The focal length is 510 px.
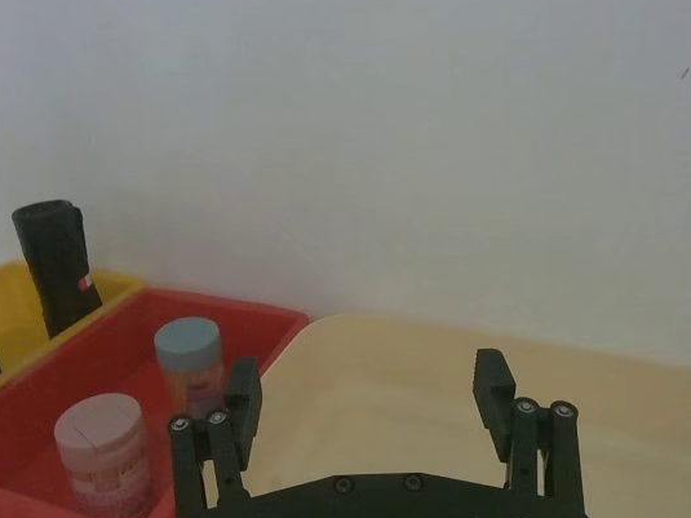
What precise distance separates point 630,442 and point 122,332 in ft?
1.423

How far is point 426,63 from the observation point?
34.7 centimetres

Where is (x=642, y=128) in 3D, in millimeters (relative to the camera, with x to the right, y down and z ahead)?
(182, -80, 310)

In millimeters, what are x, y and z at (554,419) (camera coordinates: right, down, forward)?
(61, 46, 144)

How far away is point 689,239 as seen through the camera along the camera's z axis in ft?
1.069

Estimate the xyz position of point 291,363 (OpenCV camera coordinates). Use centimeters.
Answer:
(-4.2, 8.2, 39.3)

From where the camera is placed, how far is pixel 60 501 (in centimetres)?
34.8

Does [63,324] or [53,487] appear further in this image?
[63,324]

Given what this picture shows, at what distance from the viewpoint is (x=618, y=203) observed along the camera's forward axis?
0.335 m

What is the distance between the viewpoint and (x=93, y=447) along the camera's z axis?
0.288m

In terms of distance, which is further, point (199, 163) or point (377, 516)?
point (199, 163)

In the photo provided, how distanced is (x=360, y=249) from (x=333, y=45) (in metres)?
0.160

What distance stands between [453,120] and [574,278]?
0.144 metres

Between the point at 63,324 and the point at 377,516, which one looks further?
the point at 63,324

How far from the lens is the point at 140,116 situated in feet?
1.506

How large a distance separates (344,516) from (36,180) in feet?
1.782

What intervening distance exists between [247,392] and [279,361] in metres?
0.221

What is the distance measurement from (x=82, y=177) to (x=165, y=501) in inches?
14.13

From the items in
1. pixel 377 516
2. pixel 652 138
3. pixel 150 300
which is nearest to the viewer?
pixel 377 516

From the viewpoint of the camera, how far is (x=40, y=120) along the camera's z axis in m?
0.493

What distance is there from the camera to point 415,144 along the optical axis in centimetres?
37.4

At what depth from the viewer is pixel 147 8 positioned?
0.409 metres

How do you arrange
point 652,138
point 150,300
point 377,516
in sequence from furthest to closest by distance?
point 150,300, point 652,138, point 377,516
